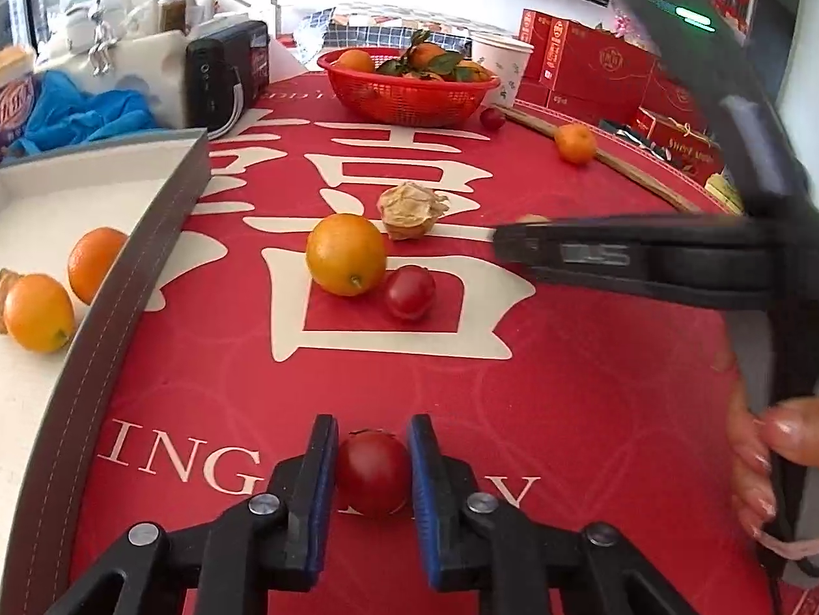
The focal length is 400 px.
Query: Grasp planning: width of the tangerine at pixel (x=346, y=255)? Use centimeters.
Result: About 3.2 cm.
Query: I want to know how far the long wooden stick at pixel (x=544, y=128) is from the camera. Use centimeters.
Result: The camera is 34.5 cm from the long wooden stick at pixel (x=544, y=128).
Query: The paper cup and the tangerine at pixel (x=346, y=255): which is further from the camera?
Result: The paper cup.
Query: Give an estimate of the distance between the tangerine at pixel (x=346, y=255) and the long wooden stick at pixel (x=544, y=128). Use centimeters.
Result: About 32.1 cm apart.
